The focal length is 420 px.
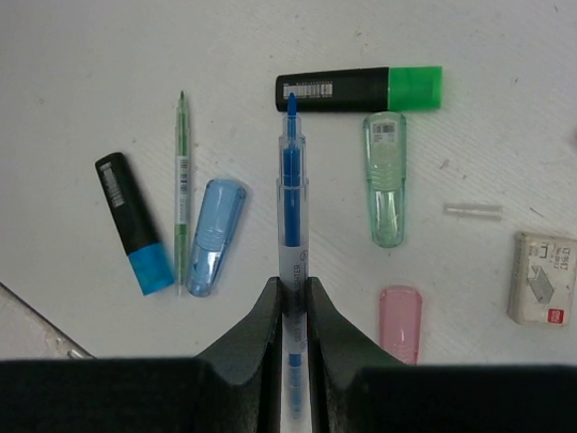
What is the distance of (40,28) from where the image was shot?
12.86 inches

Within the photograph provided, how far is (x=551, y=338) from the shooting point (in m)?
0.26

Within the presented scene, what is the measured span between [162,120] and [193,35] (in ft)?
0.21

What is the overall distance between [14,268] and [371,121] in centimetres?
30.5

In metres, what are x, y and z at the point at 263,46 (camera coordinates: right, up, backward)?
(-0.017, 0.116, -0.288)

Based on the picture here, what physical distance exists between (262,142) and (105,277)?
161 millimetres

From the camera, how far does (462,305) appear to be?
0.880ft

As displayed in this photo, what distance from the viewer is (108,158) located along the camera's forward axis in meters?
0.31

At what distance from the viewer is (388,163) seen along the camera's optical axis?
26.1cm

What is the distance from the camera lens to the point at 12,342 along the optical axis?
0.34m

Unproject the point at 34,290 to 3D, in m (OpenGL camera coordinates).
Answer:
(-0.205, -0.060, -0.341)

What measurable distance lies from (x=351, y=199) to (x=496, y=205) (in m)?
0.09

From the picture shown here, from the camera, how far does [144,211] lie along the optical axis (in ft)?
1.01

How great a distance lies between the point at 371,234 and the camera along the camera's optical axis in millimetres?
275

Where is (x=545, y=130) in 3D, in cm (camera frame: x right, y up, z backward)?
(15.7, 5.2, -25.2)

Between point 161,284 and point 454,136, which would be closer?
point 454,136

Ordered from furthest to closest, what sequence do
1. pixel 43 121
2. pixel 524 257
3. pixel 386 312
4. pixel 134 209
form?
1. pixel 43 121
2. pixel 134 209
3. pixel 386 312
4. pixel 524 257

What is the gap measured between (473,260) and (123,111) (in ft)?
0.88

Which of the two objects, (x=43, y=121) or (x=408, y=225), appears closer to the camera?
(x=408, y=225)

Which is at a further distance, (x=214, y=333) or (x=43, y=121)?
(x=43, y=121)

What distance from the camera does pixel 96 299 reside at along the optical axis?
0.33 meters

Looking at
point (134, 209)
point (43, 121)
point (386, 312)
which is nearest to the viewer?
point (386, 312)

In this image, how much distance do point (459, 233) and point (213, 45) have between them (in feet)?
0.69
